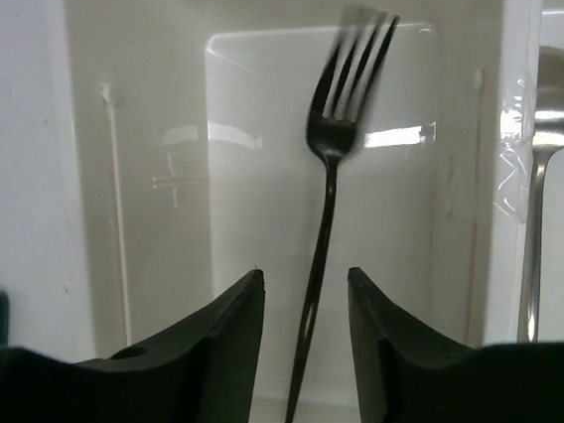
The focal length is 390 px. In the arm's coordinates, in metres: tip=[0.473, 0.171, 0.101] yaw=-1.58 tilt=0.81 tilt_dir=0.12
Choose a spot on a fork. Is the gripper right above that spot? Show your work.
Fork: pixel (334, 124)
Going straight down, the gripper lands at: (325, 254)
Gap right in the picture: about 0.006 m
Gap up in the picture: about 0.066 m
Picture right, in the arm's axes = (cos(yaw), sin(yaw)) = (cos(-1.58), sin(-1.58)) = (-0.009, -1.000)
Picture up, in the arm's axes = (-sin(yaw), cos(yaw)) = (1.000, -0.009)
Move = gap right * picture right + gap up * picture up = 0.006 * (-0.009, -1.000) + 0.066 * (1.000, -0.009) = (0.066, -0.007) m
Target = tip + move = (0.473, 0.171) + (0.066, -0.007) = (0.539, 0.164) m
Length of the move = sqrt(0.066^2 + (-0.007)^2) = 0.066 m
Lined up (within 0.02 m)? 0.066 >= 0.02, so no
